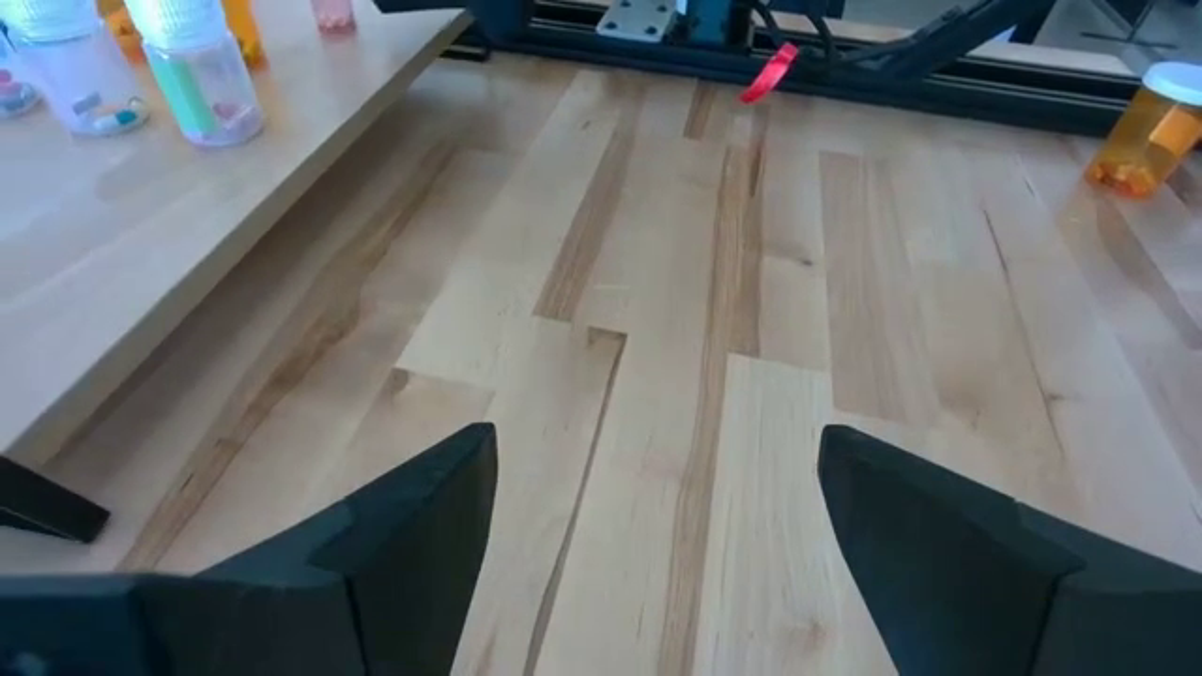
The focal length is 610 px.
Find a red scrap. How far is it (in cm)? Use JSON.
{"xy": [769, 74], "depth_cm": 42.4}
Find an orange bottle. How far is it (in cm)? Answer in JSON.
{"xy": [1146, 132], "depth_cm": 35.2}
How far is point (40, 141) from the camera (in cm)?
26.4
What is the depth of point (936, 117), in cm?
42.7
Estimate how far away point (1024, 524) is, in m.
0.068
